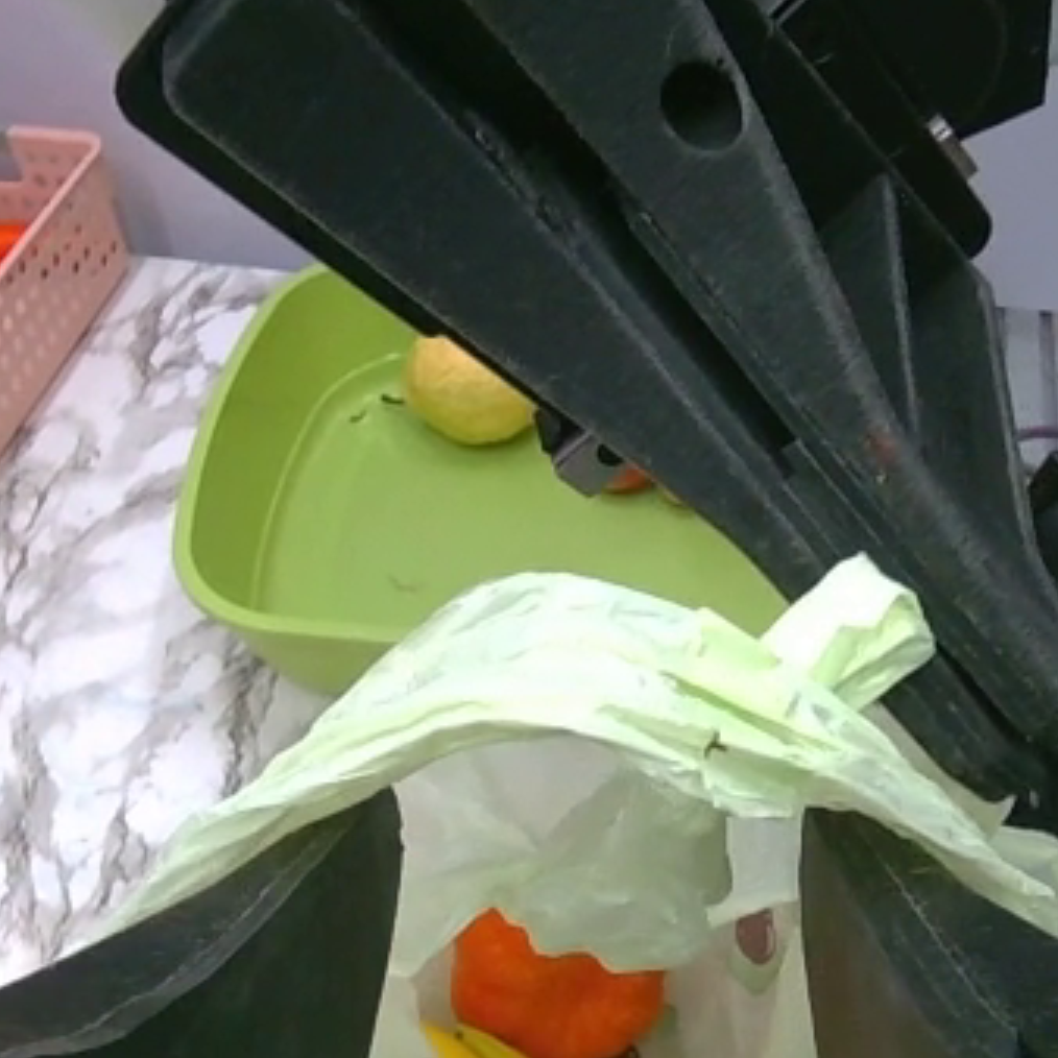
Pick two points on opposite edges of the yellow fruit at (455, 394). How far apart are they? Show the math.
Real size ≈ 6.8 cm
Edges: (411, 360), (513, 438)
Size in the image = √((513 − 411)² + (438 − 360)²) = 128 px
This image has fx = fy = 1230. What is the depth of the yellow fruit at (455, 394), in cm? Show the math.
Distance from the camera = focal length × real size / size in the image = 1230 × 6.8 / 128 = 65.3 cm
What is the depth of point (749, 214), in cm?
12.8
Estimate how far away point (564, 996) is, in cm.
43.9
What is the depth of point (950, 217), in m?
0.18
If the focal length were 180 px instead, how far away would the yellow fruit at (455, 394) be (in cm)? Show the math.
Distance from the camera = focal length × real size / size in the image = 180 × 6.8 / 128 = 9.6 cm
